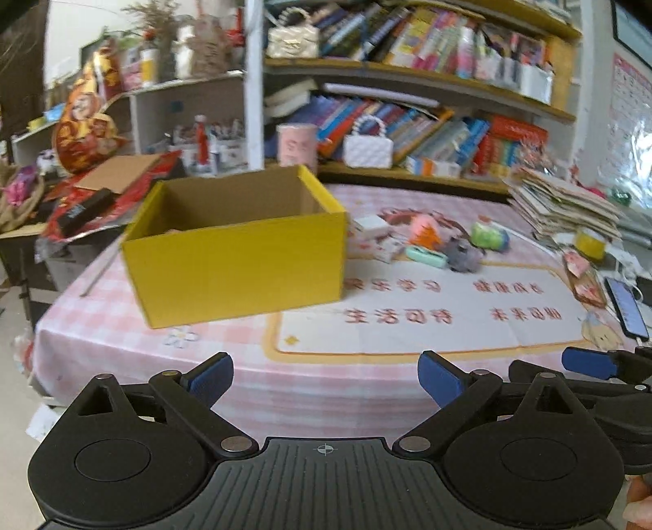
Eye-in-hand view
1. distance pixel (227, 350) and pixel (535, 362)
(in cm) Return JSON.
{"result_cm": 36}
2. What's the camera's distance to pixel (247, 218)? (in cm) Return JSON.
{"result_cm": 50}
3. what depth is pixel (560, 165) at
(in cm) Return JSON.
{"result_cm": 72}
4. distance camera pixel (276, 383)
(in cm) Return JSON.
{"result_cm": 29}
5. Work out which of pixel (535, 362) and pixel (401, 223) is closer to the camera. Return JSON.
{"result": "pixel (535, 362)"}
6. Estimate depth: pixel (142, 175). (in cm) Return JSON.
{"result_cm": 66}
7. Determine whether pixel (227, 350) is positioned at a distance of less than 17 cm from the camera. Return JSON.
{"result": false}
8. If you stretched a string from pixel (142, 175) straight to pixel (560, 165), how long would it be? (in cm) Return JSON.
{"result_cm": 125}
